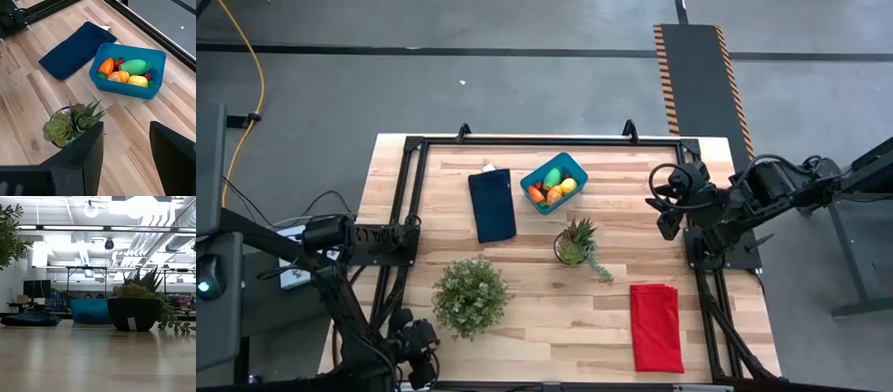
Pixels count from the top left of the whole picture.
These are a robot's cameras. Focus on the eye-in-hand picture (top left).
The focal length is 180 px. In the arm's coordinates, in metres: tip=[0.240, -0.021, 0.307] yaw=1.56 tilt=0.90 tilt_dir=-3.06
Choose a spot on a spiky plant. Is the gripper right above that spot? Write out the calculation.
Spiky plant: at (72, 124)
Spot straight below the gripper: (133, 181)
Offset right in the picture ≈ -0.122 m
Offset up in the picture ≈ 0.102 m
Picture right, in the arm's axes = (cos(yaw), sin(yaw)) = (cos(1.56), sin(1.56)) = (0.011, 1.000)
Picture up, in the arm's axes = (-sin(yaw), cos(yaw)) = (-1.000, 0.011)
Move = offset right × picture right + offset up × picture up = -0.122 × (0.011, 1.000) + 0.102 × (-1.000, 0.011) = (-0.103, -0.121) m
New position = tip + move = (0.240, -0.021) + (-0.103, -0.121) = (0.137, -0.142) m
Distance to move = √((-0.103)² + (-0.121)²) = 0.159 m
Lined up (within 0.02 m)? 0.159 ≥ 0.02, so no
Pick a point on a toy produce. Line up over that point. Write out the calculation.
Toy produce: at (126, 74)
Spot straight below the gripper: (133, 181)
Offset right in the picture ≈ -0.005 m
Offset up in the picture ≈ 0.255 m
Picture right, in the arm's axes = (cos(yaw), sin(yaw)) = (cos(1.56), sin(1.56)) = (0.011, 1.000)
Picture up, in the arm's axes = (-sin(yaw), cos(yaw)) = (-1.000, 0.011)
Move = offset right × picture right + offset up × picture up = -0.005 × (0.011, 1.000) + 0.255 × (-1.000, 0.011) = (-0.255, -0.002) m
New position = tip + move = (0.240, -0.021) + (-0.255, -0.002) = (-0.015, -0.023) m
Distance to move = √((-0.255)² + (-0.002)²) = 0.255 m
Already lined up (within 0.02 m)? 0.255 ≥ 0.02, so no
